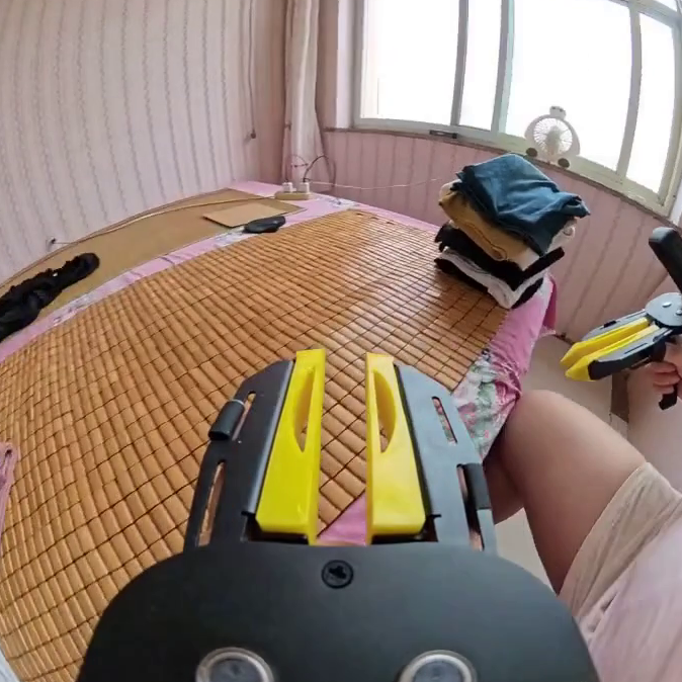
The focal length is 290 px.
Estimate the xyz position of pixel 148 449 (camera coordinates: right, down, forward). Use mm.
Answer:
(-292, 160, 354)

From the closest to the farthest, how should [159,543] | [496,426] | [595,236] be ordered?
[159,543] → [496,426] → [595,236]

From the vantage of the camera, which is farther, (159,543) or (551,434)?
(551,434)

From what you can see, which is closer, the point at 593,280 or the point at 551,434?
the point at 551,434

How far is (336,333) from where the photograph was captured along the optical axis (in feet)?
1.865

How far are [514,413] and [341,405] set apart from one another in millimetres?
295

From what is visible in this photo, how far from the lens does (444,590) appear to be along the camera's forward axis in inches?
1.57

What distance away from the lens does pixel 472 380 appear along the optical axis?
477 mm

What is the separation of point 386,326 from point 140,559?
1.889ft

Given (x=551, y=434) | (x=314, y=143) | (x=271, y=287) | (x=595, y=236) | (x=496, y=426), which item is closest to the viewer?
(x=551, y=434)

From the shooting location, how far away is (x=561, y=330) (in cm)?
139.8

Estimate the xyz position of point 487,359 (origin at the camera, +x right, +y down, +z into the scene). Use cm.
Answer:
(28.8, 3.5, 51.9)

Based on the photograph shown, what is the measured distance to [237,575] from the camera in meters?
0.043

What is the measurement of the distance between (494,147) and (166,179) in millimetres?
2018

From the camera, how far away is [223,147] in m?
1.633

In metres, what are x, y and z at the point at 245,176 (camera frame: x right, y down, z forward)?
(-0.718, -1.228, 1.873)

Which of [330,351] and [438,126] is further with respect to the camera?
[438,126]

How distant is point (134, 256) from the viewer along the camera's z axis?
36.21 inches

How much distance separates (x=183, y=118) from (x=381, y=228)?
1.543 metres

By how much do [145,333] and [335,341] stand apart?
0.435 meters

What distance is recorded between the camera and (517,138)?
1.188 metres

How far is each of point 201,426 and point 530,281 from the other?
81.9cm

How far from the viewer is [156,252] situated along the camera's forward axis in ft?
3.038
